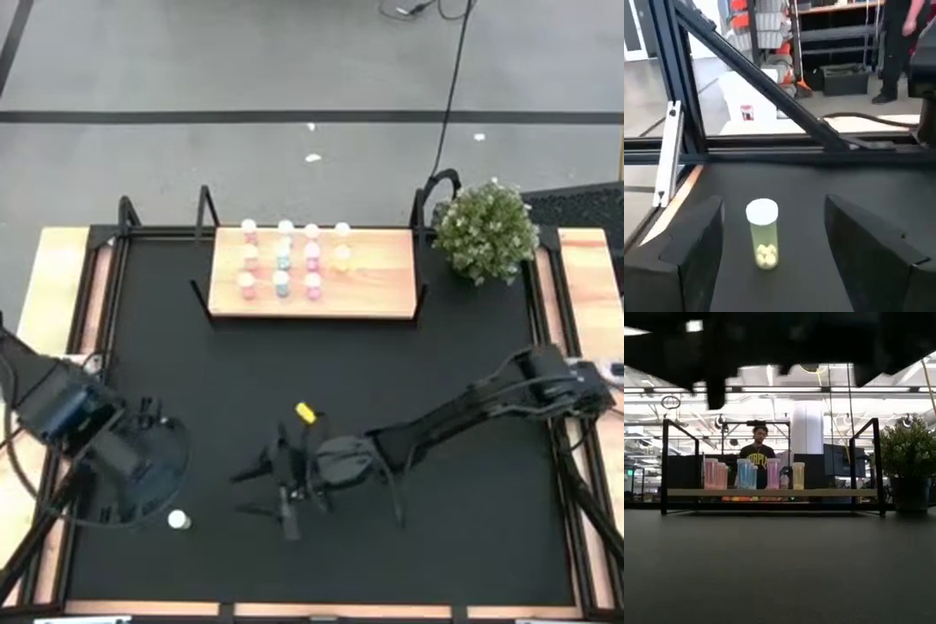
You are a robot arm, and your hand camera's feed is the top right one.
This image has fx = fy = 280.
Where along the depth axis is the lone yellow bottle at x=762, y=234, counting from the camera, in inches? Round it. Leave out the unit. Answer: 9
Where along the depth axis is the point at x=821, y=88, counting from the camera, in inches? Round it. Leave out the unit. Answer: 141
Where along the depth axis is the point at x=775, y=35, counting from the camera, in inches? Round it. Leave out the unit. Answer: 89
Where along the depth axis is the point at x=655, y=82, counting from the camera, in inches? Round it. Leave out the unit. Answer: 158
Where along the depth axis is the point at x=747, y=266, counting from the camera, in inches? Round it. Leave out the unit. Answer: 10
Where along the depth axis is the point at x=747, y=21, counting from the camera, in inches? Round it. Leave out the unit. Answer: 85
